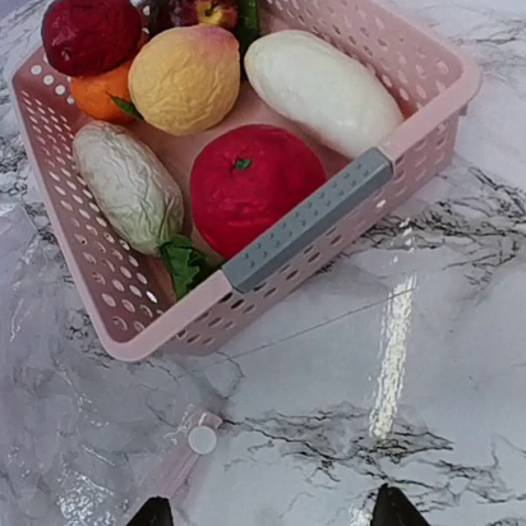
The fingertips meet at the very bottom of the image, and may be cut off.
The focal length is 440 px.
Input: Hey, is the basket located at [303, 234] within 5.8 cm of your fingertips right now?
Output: No
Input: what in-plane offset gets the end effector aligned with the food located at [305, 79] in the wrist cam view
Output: That's 2.3 cm to the right and 9.6 cm up.
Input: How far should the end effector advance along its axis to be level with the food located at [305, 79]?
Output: Still 18.7 cm.
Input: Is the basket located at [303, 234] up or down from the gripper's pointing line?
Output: In the gripper's own frame, the vertical direction toward the basket located at [303, 234] is up.
